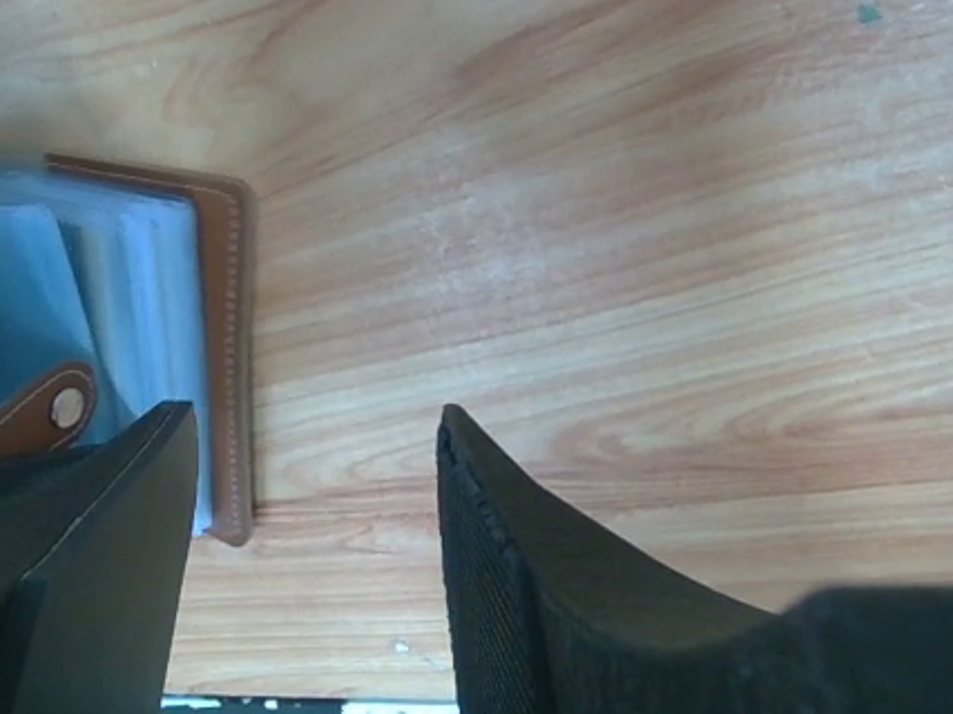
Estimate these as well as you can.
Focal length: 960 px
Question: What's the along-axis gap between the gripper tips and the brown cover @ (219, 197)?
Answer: approximately 8.1cm

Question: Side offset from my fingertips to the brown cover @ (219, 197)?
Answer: left 2.4cm

